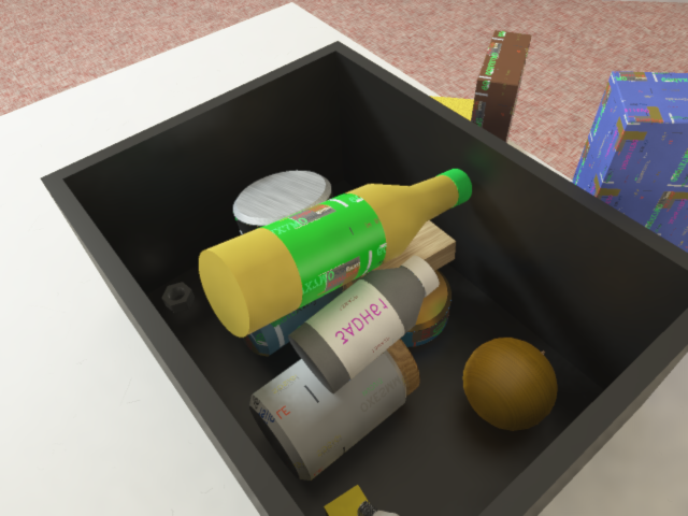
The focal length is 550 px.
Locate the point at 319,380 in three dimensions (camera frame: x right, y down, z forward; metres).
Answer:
(-0.018, 0.089, 0.404)

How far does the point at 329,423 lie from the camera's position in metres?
0.400

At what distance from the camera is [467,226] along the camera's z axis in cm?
51.4

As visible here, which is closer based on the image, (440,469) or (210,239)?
(440,469)

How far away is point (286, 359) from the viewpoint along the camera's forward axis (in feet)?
1.679

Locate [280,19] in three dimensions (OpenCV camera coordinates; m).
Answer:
(-0.107, -0.397, 0.925)

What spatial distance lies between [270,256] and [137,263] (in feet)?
0.813

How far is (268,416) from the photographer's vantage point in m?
0.398

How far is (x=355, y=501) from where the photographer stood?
1.319 feet

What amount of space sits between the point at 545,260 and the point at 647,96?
140 mm

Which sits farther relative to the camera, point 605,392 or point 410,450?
point 410,450

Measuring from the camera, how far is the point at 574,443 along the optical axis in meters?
0.284

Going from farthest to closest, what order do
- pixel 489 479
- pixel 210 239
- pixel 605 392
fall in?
pixel 210 239 → pixel 489 479 → pixel 605 392

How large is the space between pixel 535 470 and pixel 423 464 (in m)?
0.182

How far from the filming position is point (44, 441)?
475mm

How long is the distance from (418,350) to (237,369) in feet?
0.550

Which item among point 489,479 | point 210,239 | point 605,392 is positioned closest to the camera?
point 605,392

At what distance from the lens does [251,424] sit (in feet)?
1.554

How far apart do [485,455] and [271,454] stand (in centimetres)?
17.4

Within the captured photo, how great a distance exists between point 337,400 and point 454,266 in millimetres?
222

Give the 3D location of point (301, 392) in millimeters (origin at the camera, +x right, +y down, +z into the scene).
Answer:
(-31, 99, 405)

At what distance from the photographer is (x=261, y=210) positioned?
0.449m

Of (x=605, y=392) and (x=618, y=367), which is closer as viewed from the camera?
(x=605, y=392)
